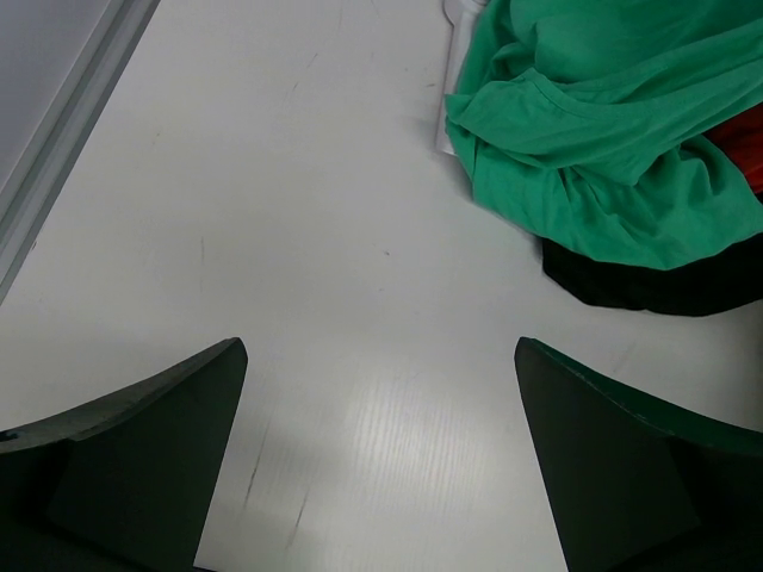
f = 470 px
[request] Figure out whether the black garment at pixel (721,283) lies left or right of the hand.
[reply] right
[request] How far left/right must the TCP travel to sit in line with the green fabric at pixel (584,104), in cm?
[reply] right by 14.1 centimetres
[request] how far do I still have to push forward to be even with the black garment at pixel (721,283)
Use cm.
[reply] about 20.1 centimetres
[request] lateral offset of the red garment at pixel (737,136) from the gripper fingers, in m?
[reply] right by 0.282 metres
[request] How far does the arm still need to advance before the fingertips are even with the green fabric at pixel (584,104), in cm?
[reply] about 22.6 centimetres
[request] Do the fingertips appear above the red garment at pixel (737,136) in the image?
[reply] no
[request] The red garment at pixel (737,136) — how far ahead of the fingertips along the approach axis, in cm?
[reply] about 24.9 centimetres
